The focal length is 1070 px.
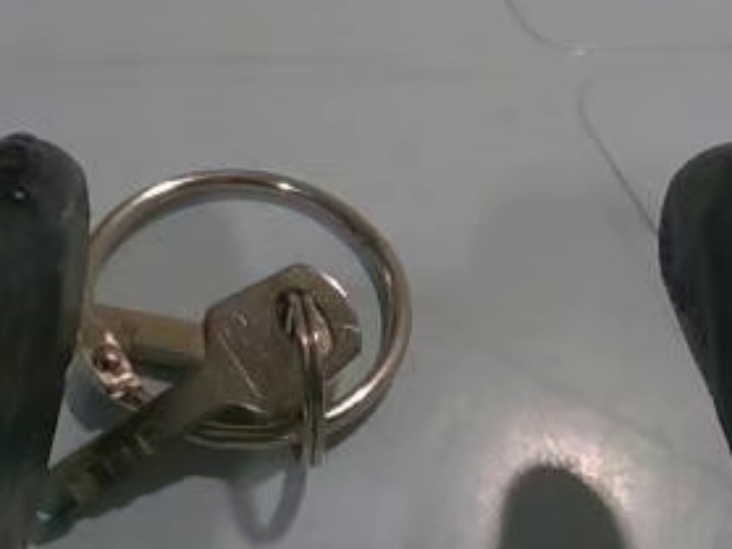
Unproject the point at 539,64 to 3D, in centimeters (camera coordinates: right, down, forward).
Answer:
(2.7, -3.4, 17.0)

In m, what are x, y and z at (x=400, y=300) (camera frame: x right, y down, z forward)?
(0.004, 0.003, 0.135)

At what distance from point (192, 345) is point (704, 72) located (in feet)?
0.321

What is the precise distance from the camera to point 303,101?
158 millimetres

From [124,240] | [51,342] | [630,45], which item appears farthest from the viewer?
[630,45]

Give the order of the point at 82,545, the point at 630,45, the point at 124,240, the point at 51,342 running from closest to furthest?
1. the point at 51,342
2. the point at 82,545
3. the point at 124,240
4. the point at 630,45

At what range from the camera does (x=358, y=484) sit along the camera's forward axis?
12.2cm

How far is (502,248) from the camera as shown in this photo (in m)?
0.145

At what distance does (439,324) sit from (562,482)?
0.024m

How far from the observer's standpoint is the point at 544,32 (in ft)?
0.573

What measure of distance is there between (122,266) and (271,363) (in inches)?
1.06

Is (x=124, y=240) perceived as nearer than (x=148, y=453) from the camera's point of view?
No

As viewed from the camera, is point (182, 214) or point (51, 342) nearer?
point (51, 342)

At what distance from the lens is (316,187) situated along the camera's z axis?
0.145m

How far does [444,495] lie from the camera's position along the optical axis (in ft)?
0.402

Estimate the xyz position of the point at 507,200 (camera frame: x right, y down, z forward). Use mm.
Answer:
(19, -10, 150)

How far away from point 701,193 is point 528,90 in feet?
0.238

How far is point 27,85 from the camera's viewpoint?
152 millimetres

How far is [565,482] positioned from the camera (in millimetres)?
126

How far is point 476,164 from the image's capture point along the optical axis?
154 mm

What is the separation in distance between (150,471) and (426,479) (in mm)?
30

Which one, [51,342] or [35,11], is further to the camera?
[35,11]

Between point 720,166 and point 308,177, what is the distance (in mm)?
65
